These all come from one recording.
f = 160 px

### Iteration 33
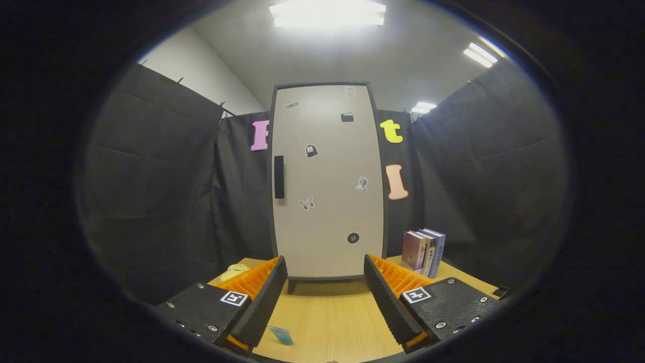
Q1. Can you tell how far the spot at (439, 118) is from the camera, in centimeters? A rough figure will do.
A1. 88

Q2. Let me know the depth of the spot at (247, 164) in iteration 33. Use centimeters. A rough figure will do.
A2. 129


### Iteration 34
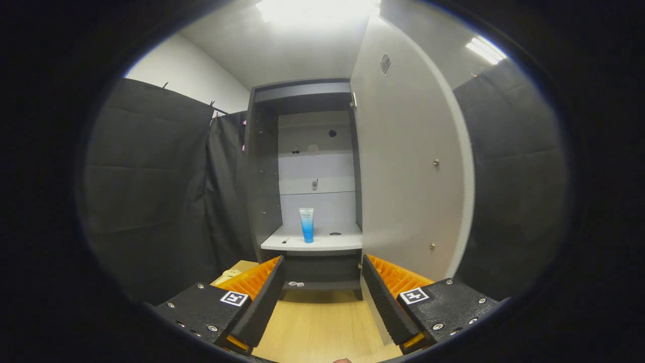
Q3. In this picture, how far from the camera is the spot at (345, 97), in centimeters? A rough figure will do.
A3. 53

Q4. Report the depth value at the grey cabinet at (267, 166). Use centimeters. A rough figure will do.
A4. 60

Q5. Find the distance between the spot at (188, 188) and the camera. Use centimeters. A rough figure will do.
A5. 83

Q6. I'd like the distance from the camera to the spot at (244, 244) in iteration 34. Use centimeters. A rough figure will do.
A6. 96

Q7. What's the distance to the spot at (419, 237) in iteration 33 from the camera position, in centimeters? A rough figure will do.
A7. 52

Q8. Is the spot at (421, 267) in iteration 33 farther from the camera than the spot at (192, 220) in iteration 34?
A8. No.

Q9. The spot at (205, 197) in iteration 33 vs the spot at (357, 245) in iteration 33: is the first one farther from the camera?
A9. Yes.

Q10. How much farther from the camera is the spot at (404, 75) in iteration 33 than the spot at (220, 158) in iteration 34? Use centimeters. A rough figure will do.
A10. 78

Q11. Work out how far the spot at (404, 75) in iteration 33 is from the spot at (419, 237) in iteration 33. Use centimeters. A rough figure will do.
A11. 275

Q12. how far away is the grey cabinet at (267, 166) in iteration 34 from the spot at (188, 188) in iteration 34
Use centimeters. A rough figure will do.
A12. 75

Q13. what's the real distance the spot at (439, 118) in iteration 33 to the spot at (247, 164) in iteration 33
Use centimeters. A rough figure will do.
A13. 159

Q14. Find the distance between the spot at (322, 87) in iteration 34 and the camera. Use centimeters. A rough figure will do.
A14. 48

